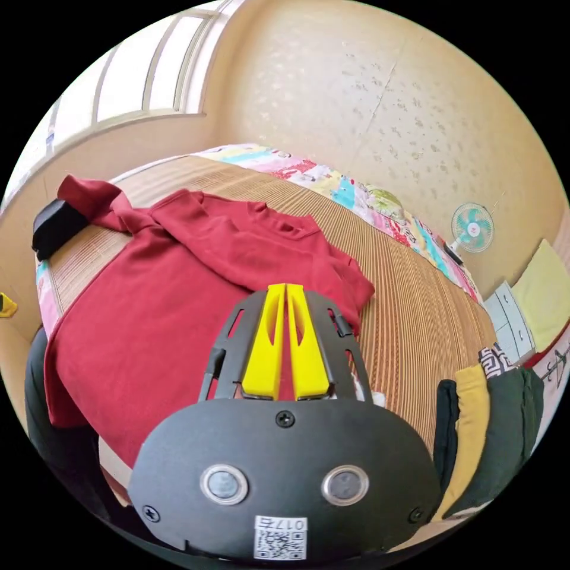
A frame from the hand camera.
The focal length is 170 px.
I'm trying to tell which is farther from the camera, the red long sleeve at pixel 178,297 or the mat at pixel 415,309.
mat
I'm trying to tell which is farther from the camera, the point at 150,294 or the point at 297,238.
point at 297,238
I'm trying to tell which is farther from the camera, the point at 367,179 or the point at 417,341.
point at 367,179
